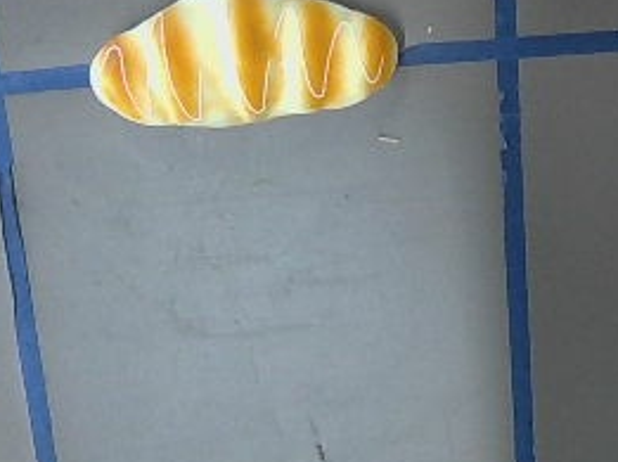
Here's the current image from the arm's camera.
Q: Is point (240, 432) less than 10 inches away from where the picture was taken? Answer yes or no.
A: no
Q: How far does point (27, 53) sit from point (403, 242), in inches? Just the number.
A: 7.7
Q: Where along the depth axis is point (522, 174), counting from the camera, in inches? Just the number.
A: 20.3
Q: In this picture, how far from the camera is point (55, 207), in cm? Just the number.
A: 54.2
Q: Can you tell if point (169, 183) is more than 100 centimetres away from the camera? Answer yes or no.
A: no
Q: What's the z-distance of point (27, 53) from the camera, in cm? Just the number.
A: 52.5
